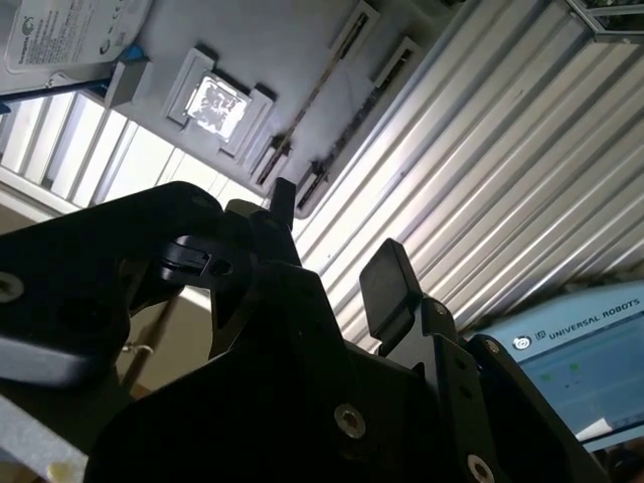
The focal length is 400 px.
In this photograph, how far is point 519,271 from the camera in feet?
1.222

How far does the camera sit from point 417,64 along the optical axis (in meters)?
0.269

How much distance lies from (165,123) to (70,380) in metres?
0.270

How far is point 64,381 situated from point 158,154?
0.286m

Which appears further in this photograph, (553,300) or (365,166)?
(553,300)

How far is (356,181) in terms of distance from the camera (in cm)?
32.9

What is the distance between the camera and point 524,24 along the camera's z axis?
0.899 ft

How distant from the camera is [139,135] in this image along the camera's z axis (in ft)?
1.014

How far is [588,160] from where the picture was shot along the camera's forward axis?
1.055 feet

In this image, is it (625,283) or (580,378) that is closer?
(625,283)

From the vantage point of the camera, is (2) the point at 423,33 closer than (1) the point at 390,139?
Yes

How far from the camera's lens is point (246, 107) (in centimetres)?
28.3

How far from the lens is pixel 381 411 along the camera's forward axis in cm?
7.7

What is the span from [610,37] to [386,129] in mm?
158

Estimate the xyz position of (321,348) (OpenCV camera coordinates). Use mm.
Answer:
(0, 20, 75)

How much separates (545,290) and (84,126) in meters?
0.432

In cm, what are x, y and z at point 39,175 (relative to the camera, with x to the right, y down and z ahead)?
(-23.3, -5.4, 32.6)
